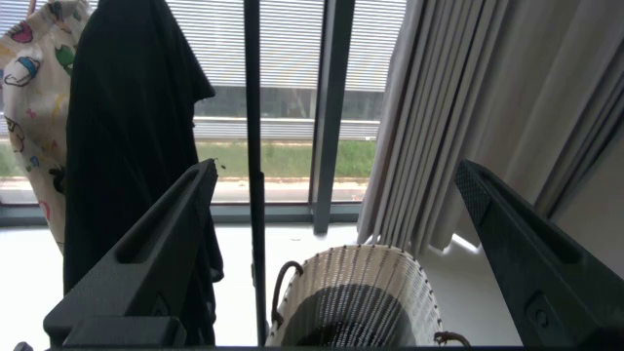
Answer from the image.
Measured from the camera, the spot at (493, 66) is 113.9 centimetres away.
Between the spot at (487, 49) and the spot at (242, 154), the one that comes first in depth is the spot at (487, 49).
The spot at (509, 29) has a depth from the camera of 109.1 centimetres.
